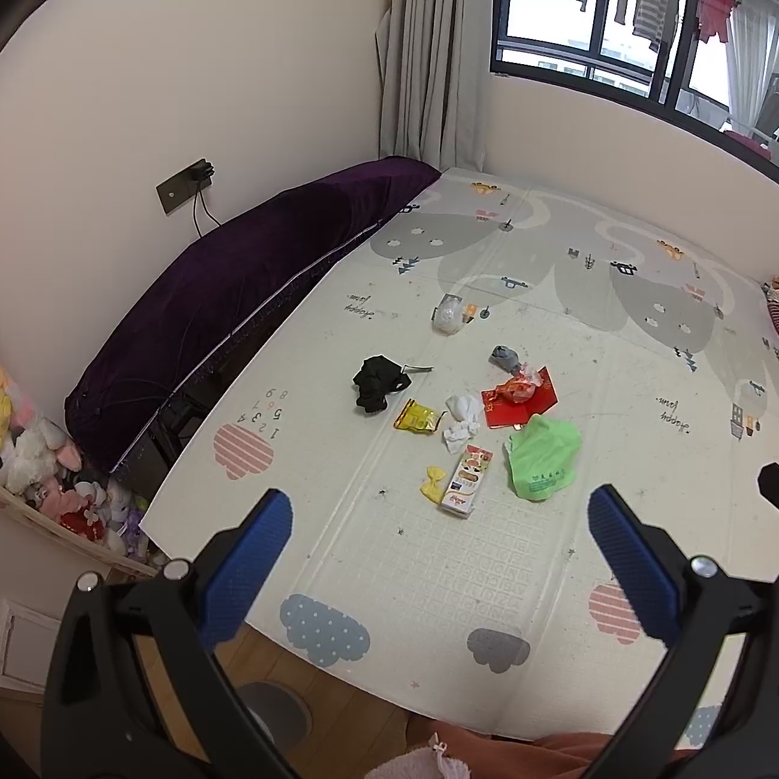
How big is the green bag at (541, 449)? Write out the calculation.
Actual span ~ 15.1 cm
Edge pixels: (532, 500), (548, 417)
Span in the image = sqrt((548 - 532)**2 + (500 - 417)**2) = 85 px
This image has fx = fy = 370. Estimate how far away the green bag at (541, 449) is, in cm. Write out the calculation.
Distance from the camera = focal length * actual span / span in the image = 370 * 15.1 / 85 = 65.7 cm
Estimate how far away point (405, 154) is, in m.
1.37
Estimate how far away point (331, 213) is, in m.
0.96
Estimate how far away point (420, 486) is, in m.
0.63
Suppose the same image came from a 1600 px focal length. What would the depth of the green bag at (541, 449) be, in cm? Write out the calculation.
Distance from the camera = focal length * actual span / span in the image = 1600 * 15.1 / 85 = 284.2 cm
